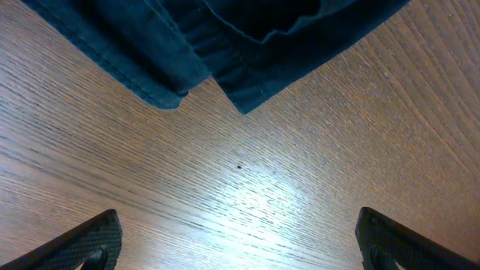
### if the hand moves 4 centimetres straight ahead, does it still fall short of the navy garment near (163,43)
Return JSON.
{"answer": false}

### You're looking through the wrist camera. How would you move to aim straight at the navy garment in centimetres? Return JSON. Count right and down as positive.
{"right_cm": -2.8, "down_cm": -6.3}

